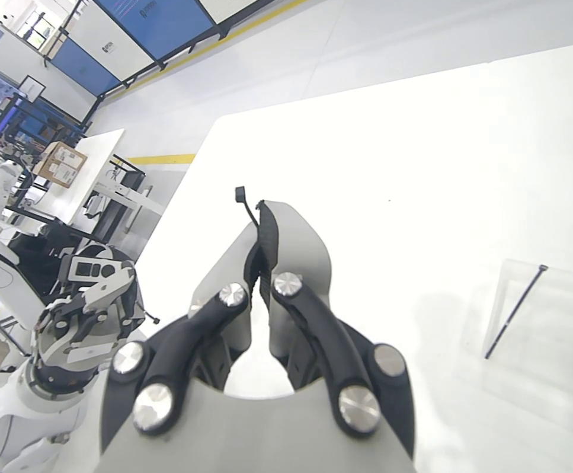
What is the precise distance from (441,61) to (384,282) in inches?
50.89

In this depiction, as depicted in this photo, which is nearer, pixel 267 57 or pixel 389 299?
pixel 389 299

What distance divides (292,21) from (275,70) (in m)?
0.484

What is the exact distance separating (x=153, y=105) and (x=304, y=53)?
6.428 ft

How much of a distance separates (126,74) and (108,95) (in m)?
0.964

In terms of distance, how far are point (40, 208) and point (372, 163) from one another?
2.201 metres

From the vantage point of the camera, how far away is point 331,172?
0.450 meters

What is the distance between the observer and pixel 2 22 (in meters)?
3.258

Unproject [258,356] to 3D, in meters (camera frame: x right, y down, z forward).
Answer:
(-0.040, 0.171, 0.388)

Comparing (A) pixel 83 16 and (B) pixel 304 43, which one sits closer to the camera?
(B) pixel 304 43

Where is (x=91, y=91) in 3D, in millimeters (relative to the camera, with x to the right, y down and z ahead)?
(-3193, -2390, 3984)

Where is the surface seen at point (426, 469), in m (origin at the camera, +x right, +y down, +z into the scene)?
(0.125, 0.209, 0.260)

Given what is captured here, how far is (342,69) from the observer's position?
147.3cm

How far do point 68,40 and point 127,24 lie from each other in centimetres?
116.5

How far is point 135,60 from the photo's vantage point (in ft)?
10.304

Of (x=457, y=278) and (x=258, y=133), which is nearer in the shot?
(x=457, y=278)

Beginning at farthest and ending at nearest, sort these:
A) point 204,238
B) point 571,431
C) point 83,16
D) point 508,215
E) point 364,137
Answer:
point 83,16
point 204,238
point 364,137
point 508,215
point 571,431

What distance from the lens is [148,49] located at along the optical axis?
9.615 feet

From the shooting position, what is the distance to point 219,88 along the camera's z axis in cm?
213.8

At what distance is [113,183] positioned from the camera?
4.496 feet

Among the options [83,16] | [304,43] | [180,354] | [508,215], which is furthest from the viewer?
[83,16]

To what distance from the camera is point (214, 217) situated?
22.30 inches

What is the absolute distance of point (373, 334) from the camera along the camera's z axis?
1.071ft
